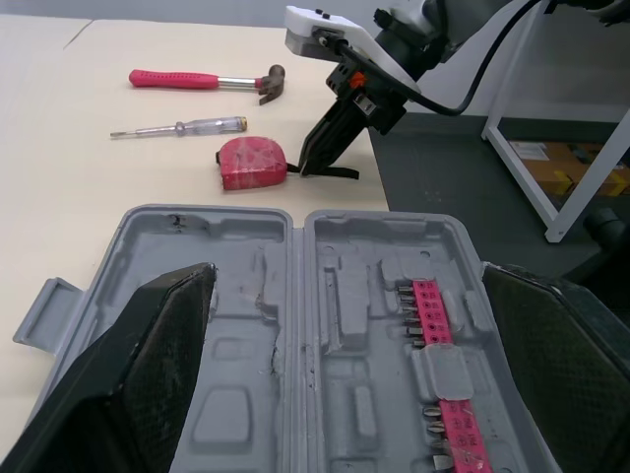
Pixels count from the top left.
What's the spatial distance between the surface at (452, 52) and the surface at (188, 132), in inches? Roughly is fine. around 10 inches
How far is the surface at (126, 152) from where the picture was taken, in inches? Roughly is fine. around 14 inches
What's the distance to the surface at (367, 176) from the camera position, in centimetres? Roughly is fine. around 35 centimetres
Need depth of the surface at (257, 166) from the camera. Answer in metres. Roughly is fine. around 0.33 metres
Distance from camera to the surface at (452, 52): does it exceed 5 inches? yes
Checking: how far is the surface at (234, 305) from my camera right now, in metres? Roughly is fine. around 0.24 metres
